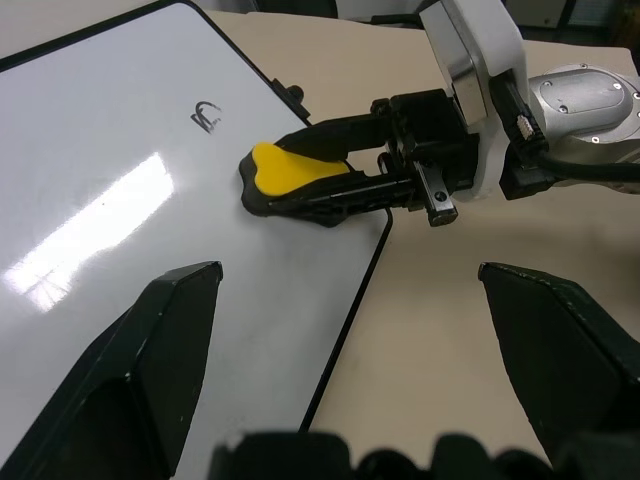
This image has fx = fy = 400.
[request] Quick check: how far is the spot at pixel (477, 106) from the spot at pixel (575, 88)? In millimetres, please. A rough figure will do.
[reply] approximately 89 millimetres
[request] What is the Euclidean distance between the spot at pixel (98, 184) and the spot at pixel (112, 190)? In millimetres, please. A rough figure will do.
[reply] approximately 6 millimetres
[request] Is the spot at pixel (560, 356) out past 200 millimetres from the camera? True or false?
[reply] false
